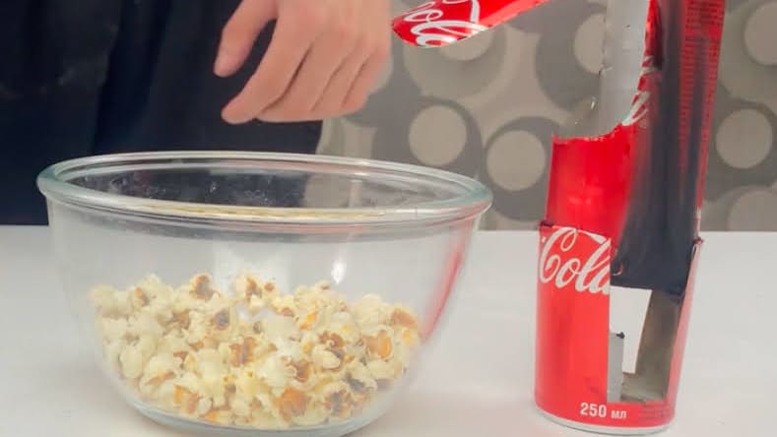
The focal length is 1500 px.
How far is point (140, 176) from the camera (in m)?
0.674
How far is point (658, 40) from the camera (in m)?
0.548
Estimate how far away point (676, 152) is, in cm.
55.5
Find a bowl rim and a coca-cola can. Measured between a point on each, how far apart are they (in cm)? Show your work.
Bowl rim: at (261, 214), depth ≈ 53.8 cm
Coca-cola can: at (598, 341), depth ≈ 56.7 cm
Difference in the image plane ≈ 13.4 cm
Depth difference = 56.7 − 53.8 = 2.9 cm
Straight-line distance = √(difference in the image plane² + depth difference²) = √(13.4² + 2.9²) = 13.7 cm
